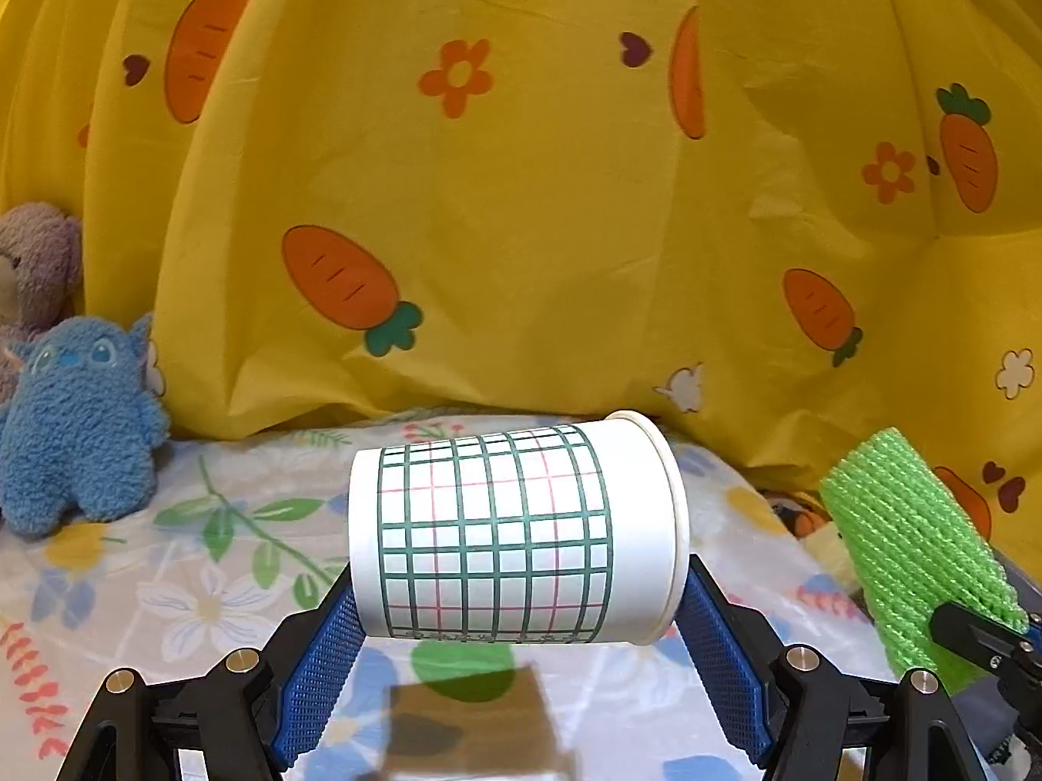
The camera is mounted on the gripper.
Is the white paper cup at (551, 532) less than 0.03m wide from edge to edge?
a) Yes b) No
b) No
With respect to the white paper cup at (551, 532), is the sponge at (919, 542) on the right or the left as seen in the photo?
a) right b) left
a) right
